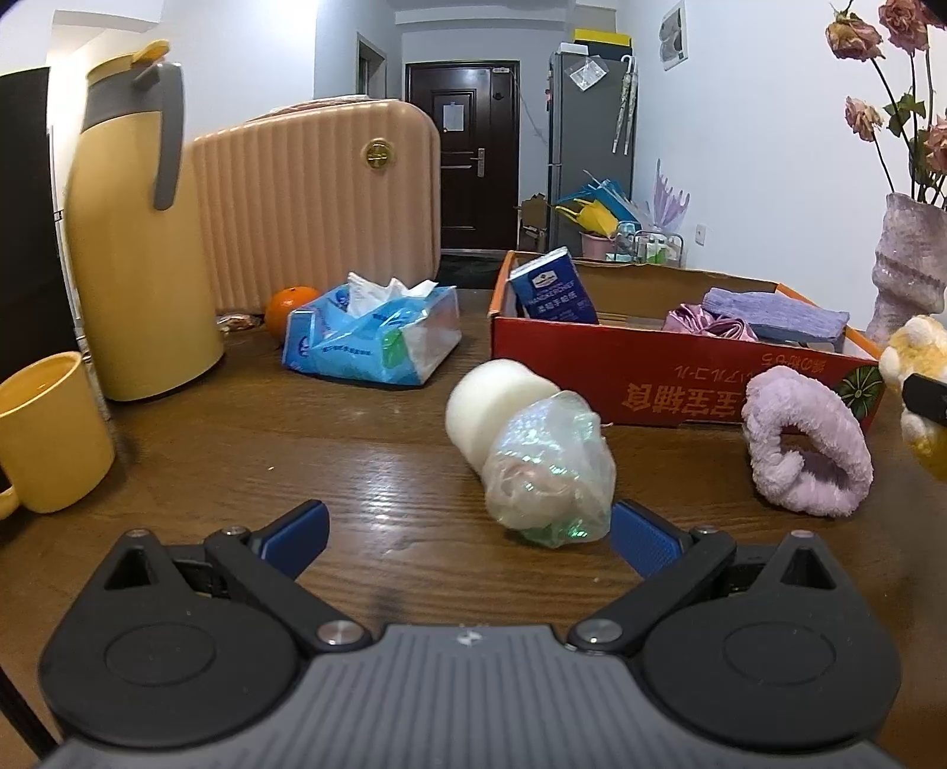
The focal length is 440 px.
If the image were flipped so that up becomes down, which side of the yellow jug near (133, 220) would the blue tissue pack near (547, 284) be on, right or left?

right

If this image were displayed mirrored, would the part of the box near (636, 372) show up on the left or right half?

left

